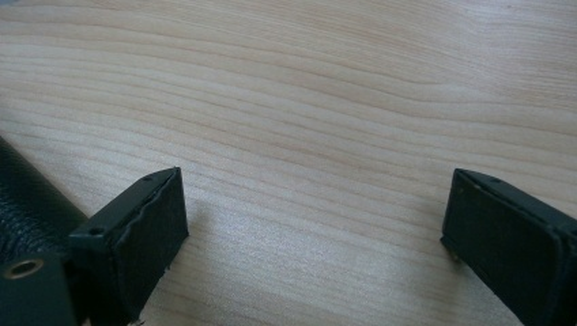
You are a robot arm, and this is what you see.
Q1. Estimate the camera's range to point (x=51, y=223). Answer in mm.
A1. 82

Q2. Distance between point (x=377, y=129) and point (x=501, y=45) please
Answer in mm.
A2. 81

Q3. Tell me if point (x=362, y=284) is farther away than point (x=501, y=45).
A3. no

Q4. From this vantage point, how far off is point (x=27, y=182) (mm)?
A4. 90

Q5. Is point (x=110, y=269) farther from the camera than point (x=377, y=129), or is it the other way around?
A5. point (x=377, y=129)

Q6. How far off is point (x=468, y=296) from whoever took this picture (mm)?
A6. 89

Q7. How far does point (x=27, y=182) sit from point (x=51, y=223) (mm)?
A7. 19

